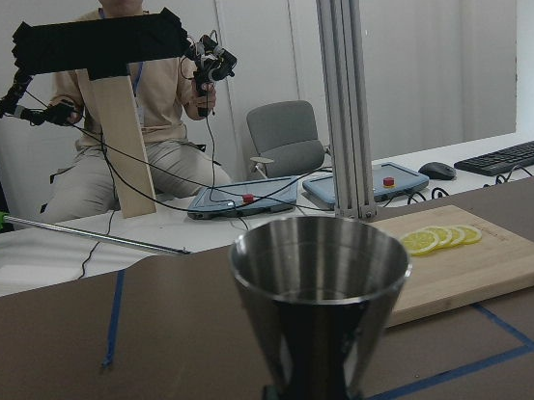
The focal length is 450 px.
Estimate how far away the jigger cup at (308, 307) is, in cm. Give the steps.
Physical span ≈ 7.0 cm
Edge pixels: (244, 307), (392, 307)
Span in pixels = 392 - 244 = 148 px
Distance = focal length · physical span / span in pixels = 450 · 7.0 / 148 = 21.3 cm
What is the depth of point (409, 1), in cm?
280.9
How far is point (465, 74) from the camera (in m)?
2.669
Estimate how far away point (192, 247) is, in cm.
103.0
